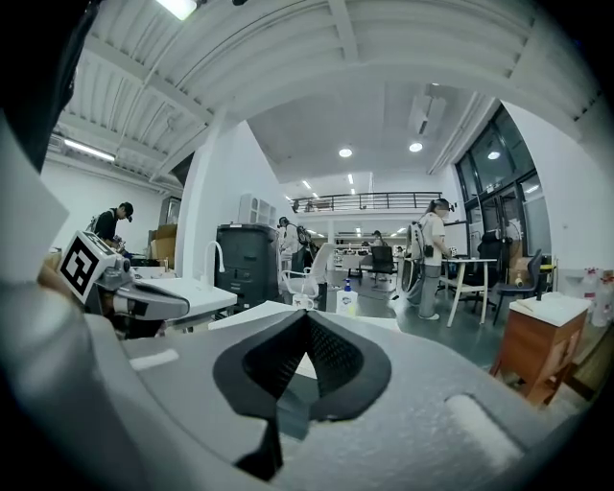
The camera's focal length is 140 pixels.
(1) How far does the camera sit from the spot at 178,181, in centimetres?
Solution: It's roughly 250.1 cm from the lens.
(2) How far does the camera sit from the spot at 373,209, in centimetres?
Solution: It's roughly 549.0 cm from the lens.
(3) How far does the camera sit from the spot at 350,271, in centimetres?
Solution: It's roughly 493.1 cm from the lens.
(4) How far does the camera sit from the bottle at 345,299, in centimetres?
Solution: It's roughly 58.2 cm from the lens.
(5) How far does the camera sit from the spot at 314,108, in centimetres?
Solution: It's roughly 370.4 cm from the lens.
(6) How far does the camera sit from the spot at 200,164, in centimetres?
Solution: It's roughly 116.8 cm from the lens.
